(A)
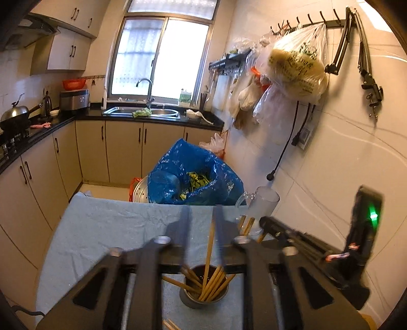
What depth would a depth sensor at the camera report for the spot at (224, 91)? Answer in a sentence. The distance between the lens and the spot at (224, 91) is 133.1 cm.
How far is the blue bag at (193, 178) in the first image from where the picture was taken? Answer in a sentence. The blue bag at (193, 178) in the first image lies at roughly 83.4 cm from the camera.
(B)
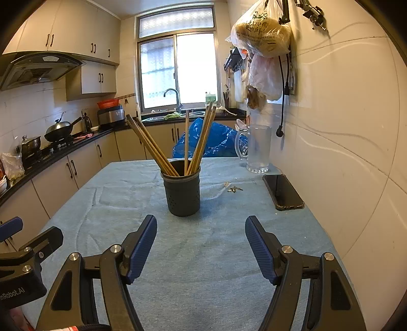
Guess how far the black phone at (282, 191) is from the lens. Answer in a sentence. Relative to the camera, the black phone at (282, 191) sits at a depth of 37.1 cm.
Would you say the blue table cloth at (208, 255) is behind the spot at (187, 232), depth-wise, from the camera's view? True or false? False
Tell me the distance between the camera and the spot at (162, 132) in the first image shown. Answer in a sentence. The distance between the lens and the spot at (162, 132) in the first image shown is 130.4 cm.
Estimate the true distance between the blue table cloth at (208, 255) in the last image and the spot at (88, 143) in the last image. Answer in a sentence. Taking depth into account, the blue table cloth at (208, 255) in the last image and the spot at (88, 143) in the last image are 139.8 cm apart.
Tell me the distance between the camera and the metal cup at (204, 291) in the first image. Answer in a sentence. From where the picture was taken, the metal cup at (204, 291) in the first image is about 21.8 cm away.
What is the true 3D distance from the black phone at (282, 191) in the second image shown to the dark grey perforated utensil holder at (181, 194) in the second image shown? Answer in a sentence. From the black phone at (282, 191) in the second image shown to the dark grey perforated utensil holder at (181, 194) in the second image shown it is 26.4 cm.
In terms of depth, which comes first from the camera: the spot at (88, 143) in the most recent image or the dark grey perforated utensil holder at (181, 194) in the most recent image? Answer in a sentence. Between the spot at (88, 143) in the most recent image and the dark grey perforated utensil holder at (181, 194) in the most recent image, the one closer to the camera is the dark grey perforated utensil holder at (181, 194) in the most recent image.
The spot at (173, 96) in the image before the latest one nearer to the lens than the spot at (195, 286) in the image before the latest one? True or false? False
